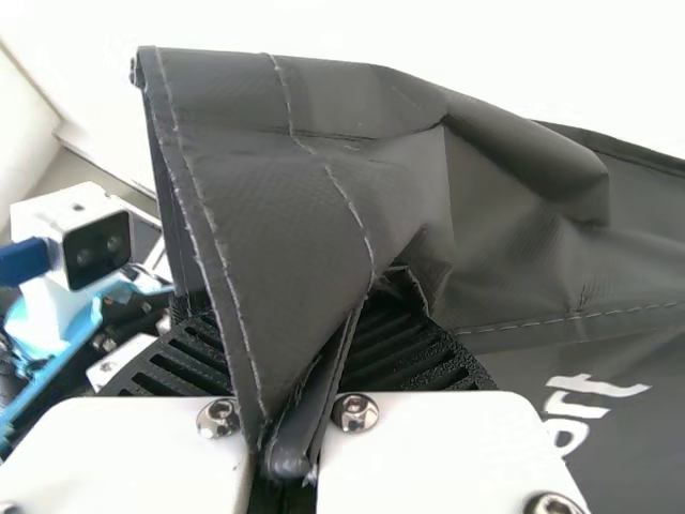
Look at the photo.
Judging by depth only, is the spot at pixel <465, 72> nearer to the viewer than the spot at pixel <567, 58>? Yes or no?
=> no
Between the spot at pixel <370, 31> and the spot at pixel <537, 71>, which is nearer the lens?
=> the spot at pixel <537, 71>
Camera distance of the spot at pixel <625, 102> in inches?
=> roughly 19 inches
Depth reading at the spot at pixel <498, 58> in inches?
=> roughly 21 inches
Please tell me the depth of the spot at pixel <633, 84> as seen from the camera. Report lengths in inches.
=> roughly 19 inches
Any idea how far the spot at pixel <370, 31> is from the spot at pixel <567, 58> in inches?
=> roughly 11 inches
